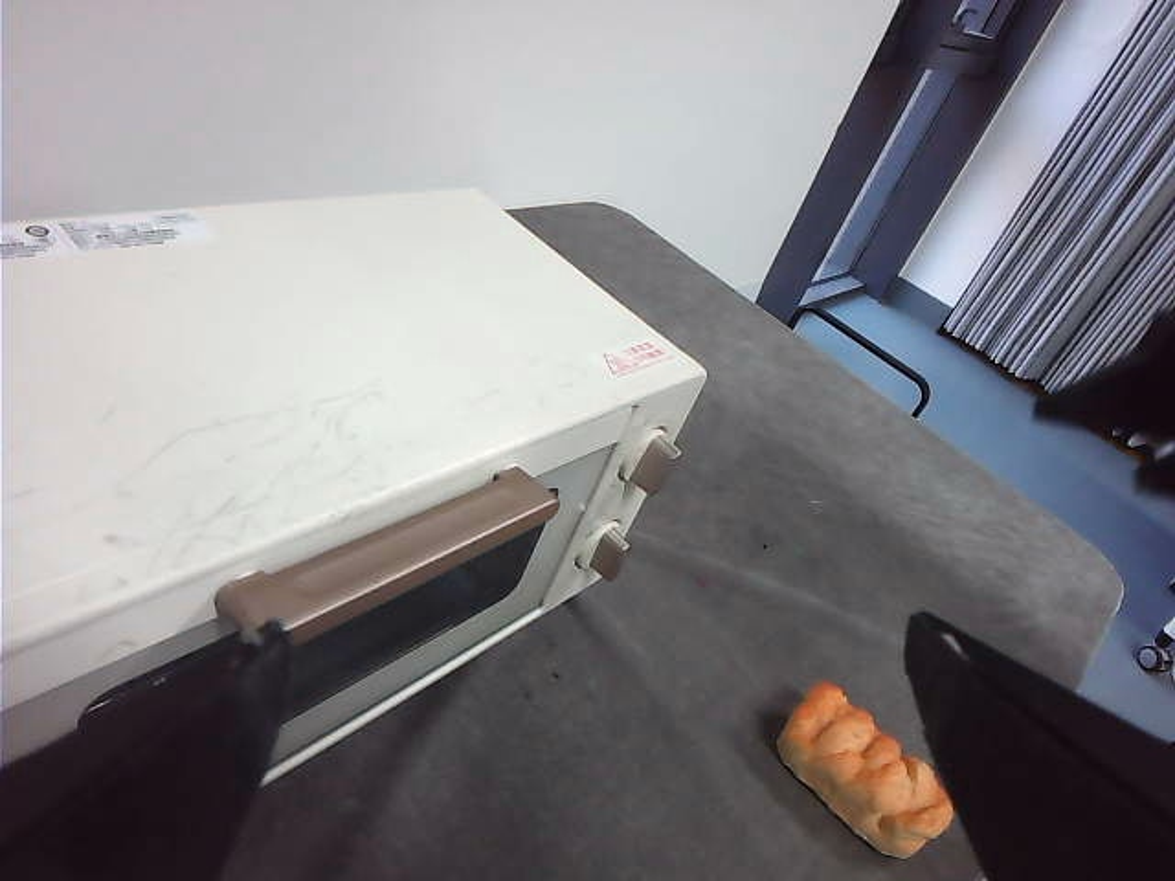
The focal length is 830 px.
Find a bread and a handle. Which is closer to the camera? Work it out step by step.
Bread: pixel (887, 793), depth ≈ 48.4 cm
Handle: pixel (324, 591), depth ≈ 27.4 cm
Comparison: 27.4 < 48.4
Closer to the camera: handle
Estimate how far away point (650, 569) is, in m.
0.63
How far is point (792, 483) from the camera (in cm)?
78.4
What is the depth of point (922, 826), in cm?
48.0
